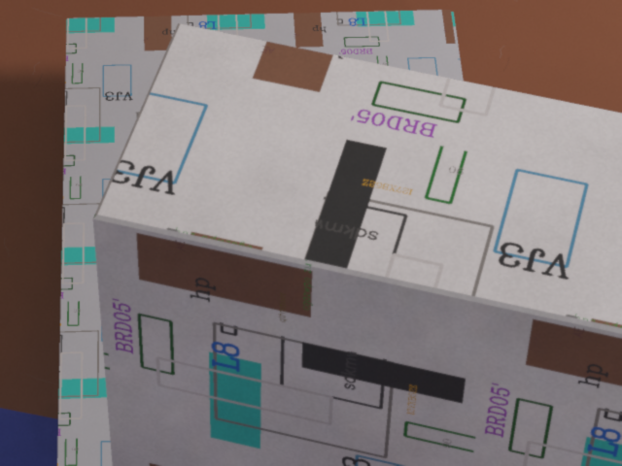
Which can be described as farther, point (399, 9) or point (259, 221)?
point (399, 9)

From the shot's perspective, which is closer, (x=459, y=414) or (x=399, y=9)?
(x=459, y=414)

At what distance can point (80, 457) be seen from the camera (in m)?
0.662

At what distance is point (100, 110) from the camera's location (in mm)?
755

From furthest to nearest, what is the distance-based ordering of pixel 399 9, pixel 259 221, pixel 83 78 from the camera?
pixel 399 9 → pixel 83 78 → pixel 259 221

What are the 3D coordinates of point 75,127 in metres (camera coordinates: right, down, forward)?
(-0.080, -0.036, 0.749)

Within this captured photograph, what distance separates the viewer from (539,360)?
0.461 meters

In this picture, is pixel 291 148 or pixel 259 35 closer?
pixel 291 148

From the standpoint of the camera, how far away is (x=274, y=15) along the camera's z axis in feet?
2.582

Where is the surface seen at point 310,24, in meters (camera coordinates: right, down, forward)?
(0.000, -0.074, 0.784)

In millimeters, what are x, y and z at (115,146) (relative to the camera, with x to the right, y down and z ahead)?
(-66, -29, 744)

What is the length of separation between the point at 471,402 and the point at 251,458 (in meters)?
0.064

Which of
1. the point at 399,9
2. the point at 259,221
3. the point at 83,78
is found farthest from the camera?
the point at 399,9

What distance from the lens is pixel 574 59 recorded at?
2.686ft

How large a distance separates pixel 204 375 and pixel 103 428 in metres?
0.179

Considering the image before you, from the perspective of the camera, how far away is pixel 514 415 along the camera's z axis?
478mm

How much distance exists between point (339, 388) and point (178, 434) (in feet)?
0.161

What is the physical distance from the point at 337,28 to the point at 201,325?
31.6 cm

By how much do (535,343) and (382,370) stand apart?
0.124 feet

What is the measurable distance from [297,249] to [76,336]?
0.244 m

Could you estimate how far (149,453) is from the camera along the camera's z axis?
0.526 meters

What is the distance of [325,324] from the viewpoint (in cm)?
47.1

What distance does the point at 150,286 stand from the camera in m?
0.477
